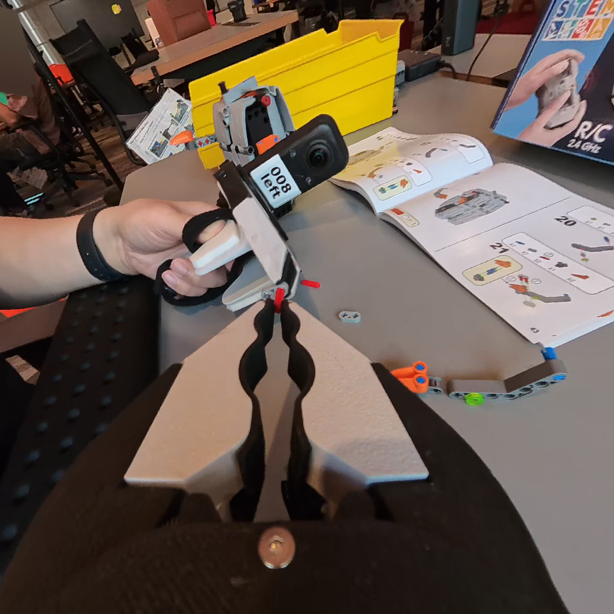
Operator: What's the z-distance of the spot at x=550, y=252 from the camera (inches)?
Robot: About 9.3 inches
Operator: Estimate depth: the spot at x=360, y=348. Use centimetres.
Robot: About 21.2 centimetres
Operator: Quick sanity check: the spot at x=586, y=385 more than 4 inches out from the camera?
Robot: Yes
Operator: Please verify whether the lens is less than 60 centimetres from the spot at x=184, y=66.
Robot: No
